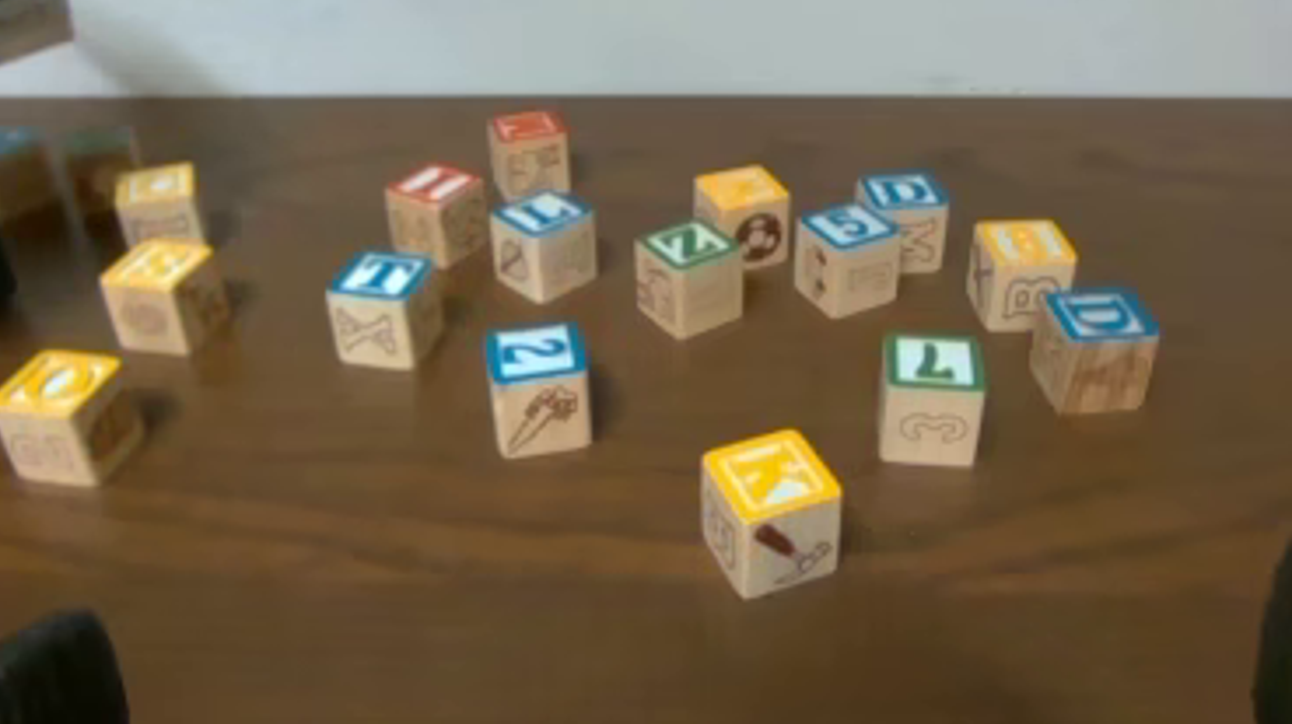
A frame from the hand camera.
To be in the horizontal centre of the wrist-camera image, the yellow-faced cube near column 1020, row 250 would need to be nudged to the left.
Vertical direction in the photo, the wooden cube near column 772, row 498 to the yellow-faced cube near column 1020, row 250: up.
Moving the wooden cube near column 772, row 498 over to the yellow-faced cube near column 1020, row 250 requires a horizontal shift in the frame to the right.
